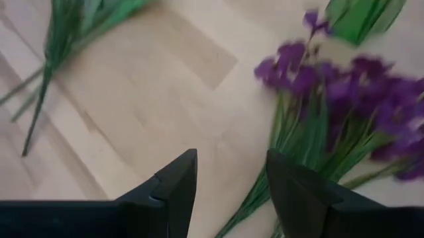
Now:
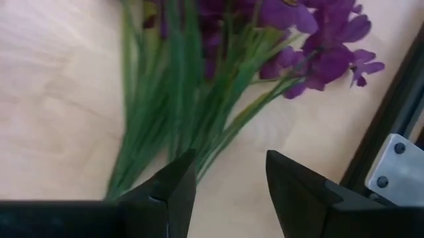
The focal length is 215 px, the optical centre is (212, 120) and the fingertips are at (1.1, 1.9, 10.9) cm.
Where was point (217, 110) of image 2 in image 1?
[330, 174]
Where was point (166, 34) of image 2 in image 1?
[302, 119]
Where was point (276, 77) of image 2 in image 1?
[388, 161]
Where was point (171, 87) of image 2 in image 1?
[300, 151]
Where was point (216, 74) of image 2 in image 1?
[334, 148]
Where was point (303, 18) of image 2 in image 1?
[412, 128]
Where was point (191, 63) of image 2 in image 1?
[317, 136]
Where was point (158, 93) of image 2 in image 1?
[290, 152]
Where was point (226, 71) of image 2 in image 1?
[343, 148]
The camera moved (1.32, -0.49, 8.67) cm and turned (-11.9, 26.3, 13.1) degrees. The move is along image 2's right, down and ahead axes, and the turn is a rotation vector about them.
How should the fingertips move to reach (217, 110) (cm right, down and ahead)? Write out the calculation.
Same point in image 1: (330, 174)
Lens distortion: small
Corrected for the turn = (330, 174) rotated by (11.9, -26.3, -13.1) degrees = (223, 111)
Disparity in x = 223 - 217 = 6 px, too small to triangulate
Estimated depth ≈ 15.3 cm
Right of the camera = (x - centre x) * depth / focal length = (217 - 212) * 15.3 / 215 = 0.4 cm
Down from the camera = (y - centre y) * depth / focal length = (110 - 120) * 15.3 / 215 = -0.7 cm
From the fingertips = (right, down, depth) - fingertips = (0.4, -0.7, 15.3) - (1.1, 1.9, 10.9) = (-0.7, -2.6, 4.4) cm
Between the fingers? no
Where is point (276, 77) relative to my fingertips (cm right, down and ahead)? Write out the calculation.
Same point in image 1: (388, 161)
Lens distortion: small, but the parallax is too slight for a reliable depth
Estimated depth ≈ 16.6 cm
Right of the camera = (x - centre x) * depth / focal length = (276 - 212) * 16.6 / 215 = 4.9 cm
Down from the camera = (y - centre y) * depth / focal length = (77 - 120) * 16.6 / 215 = -3.3 cm
From the fingertips = (right, down, depth) - fingertips = (4.9, -3.3, 16.6) - (1.1, 1.9, 10.9) = (3.8, -5.2, 5.7) cm
Between the fingers? no
